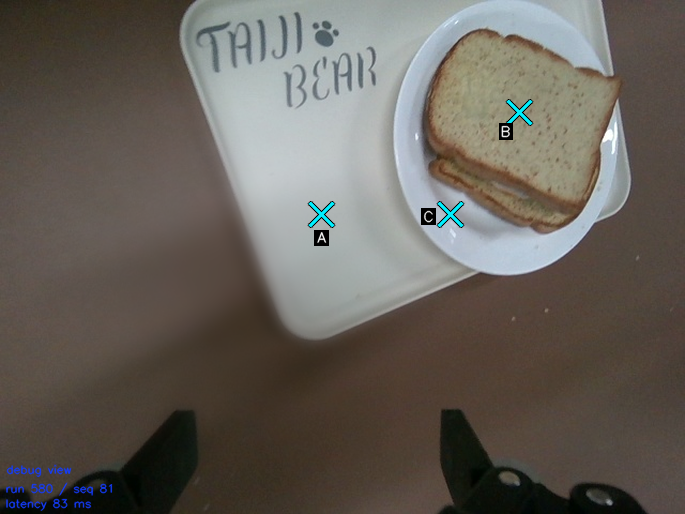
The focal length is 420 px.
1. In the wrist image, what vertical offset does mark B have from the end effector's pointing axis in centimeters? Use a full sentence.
Looking through the wrist camera, the vertical separation between the gripper's forward line and mark B is 16 cm up.
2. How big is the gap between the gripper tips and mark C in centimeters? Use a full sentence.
Right now, mark C is 23 cm from the gripper tips.
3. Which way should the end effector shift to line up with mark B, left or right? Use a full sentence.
Horizontally, mark B is offset from the gripper to the right.
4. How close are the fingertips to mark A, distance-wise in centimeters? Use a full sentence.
The distance separating mark A from the fingertips is 20 cm.
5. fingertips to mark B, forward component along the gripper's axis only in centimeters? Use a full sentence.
Along where the gripper points, the separation between its tips and mark B is 16 cm.
